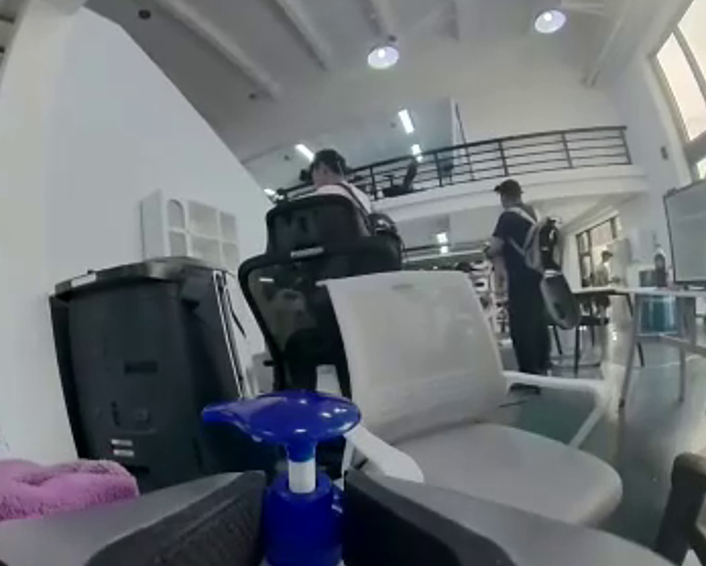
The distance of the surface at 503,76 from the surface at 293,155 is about four thousand three hundred sixty-one millimetres.
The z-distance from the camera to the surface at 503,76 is five thousand one hundred fifty-two millimetres.
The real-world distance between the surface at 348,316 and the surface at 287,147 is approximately six thousand two hundred ninety-one millimetres.
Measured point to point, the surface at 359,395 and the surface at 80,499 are six hundred thirty-four millimetres apart.
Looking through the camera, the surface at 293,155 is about six thousand two hundred eighty-nine millimetres away.
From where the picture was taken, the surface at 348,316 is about seven hundred thirty-five millimetres away.
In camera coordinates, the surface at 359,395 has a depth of six hundred forty-nine millimetres.
